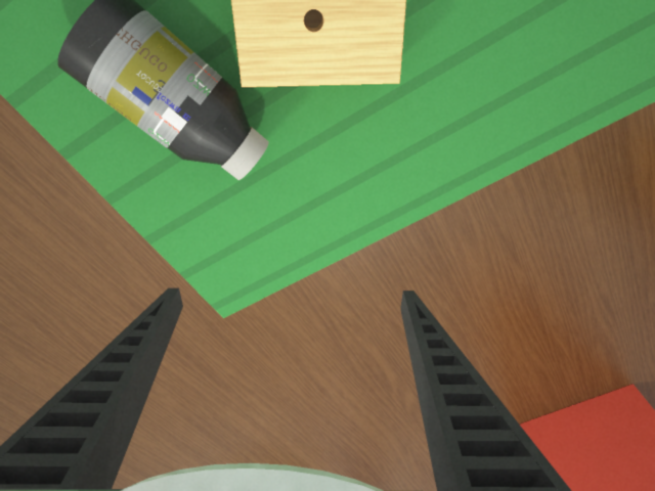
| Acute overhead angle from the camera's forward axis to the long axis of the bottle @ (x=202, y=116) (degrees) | 42 degrees |
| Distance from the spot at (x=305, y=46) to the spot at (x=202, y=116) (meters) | 0.064 m |
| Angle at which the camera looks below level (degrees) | 57 degrees |
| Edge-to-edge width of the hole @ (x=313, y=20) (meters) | 0.010 m |
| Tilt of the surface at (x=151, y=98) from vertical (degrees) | 88 degrees |
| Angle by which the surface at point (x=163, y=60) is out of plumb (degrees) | 46 degrees |
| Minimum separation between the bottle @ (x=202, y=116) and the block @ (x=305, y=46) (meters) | 0.007 m |
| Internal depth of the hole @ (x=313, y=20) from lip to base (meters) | 0.019 m |
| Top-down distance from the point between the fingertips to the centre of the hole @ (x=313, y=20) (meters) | 0.072 m |
